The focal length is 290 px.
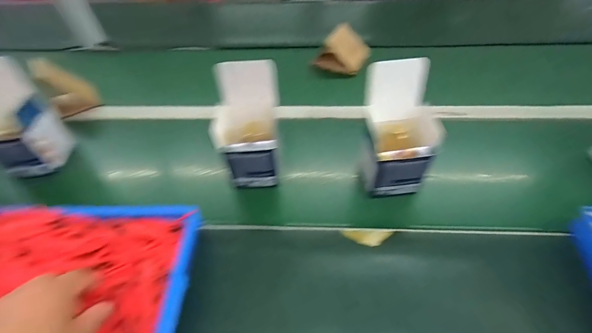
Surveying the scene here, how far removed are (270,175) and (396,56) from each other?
79.9 centimetres

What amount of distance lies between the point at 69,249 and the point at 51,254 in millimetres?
18

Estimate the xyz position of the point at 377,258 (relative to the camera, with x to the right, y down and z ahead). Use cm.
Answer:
(11.7, 13.2, 42.0)

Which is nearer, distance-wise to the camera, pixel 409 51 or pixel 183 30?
pixel 183 30

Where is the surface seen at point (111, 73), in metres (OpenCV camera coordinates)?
(-0.502, -0.252, 0.796)

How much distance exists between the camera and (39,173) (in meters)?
0.520

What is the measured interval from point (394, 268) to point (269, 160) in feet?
0.789

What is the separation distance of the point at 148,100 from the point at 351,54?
577mm

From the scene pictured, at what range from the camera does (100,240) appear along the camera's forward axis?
0.388 meters

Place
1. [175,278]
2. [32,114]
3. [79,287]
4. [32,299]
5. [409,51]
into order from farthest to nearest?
[409,51] > [32,114] > [175,278] > [79,287] > [32,299]

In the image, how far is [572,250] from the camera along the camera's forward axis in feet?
1.304

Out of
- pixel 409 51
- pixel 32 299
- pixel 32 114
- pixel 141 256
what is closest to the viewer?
pixel 32 299

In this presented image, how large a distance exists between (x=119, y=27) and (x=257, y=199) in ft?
2.285

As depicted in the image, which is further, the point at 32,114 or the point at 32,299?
the point at 32,114

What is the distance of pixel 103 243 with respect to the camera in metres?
0.386

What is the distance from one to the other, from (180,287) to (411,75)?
0.417 metres

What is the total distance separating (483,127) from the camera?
695 millimetres

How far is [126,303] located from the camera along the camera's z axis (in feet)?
1.157

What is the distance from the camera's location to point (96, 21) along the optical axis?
0.800 m

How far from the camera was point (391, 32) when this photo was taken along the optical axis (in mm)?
1033

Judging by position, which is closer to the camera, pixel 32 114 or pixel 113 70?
pixel 32 114

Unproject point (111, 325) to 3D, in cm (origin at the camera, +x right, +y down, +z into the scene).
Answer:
(-21.2, 18.3, 33.6)

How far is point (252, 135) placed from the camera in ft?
1.525
